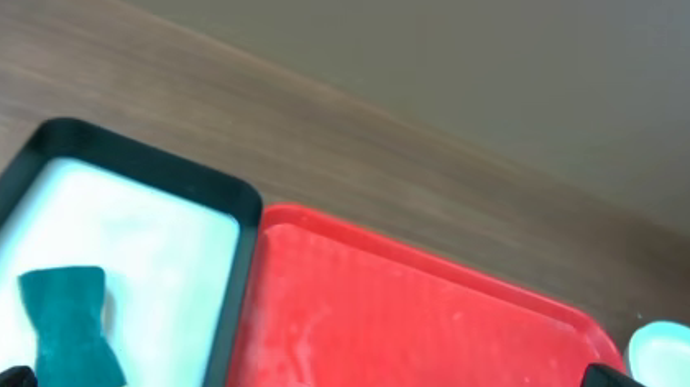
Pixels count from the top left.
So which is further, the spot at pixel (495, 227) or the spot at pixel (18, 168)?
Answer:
the spot at pixel (495, 227)
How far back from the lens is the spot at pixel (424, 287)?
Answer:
21 inches
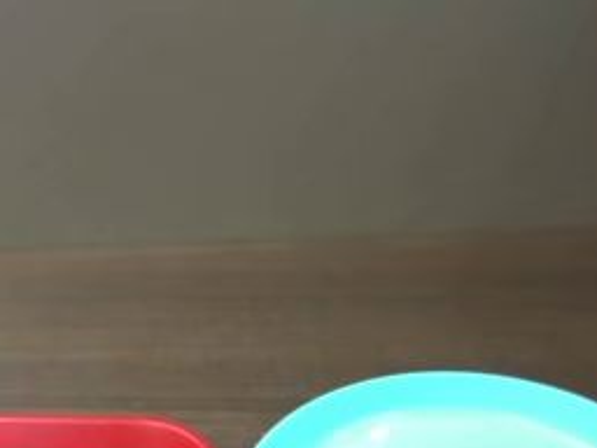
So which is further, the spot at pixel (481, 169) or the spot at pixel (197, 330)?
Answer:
the spot at pixel (481, 169)
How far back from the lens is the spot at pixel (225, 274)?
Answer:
23 inches
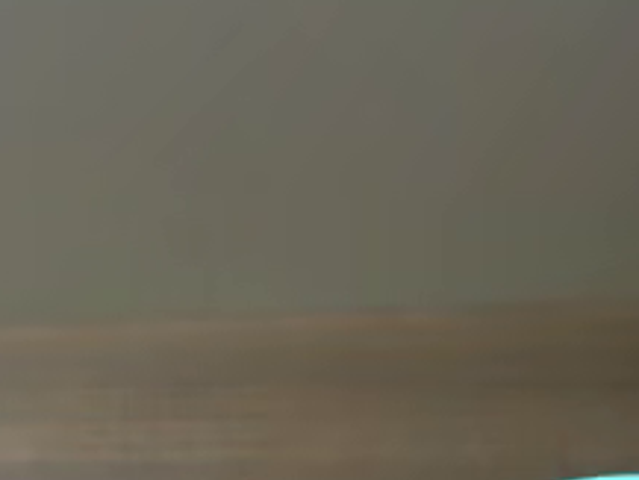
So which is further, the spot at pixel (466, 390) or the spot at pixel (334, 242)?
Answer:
the spot at pixel (334, 242)
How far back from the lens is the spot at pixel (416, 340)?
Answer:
23 inches
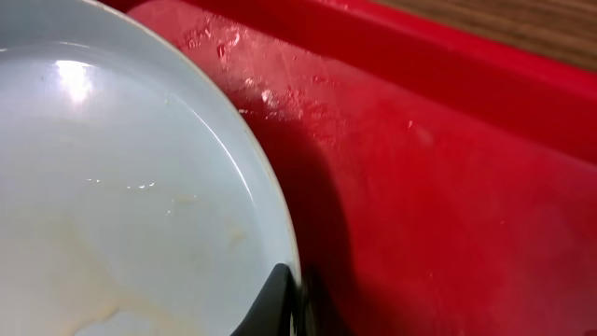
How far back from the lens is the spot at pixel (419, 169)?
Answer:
4 inches
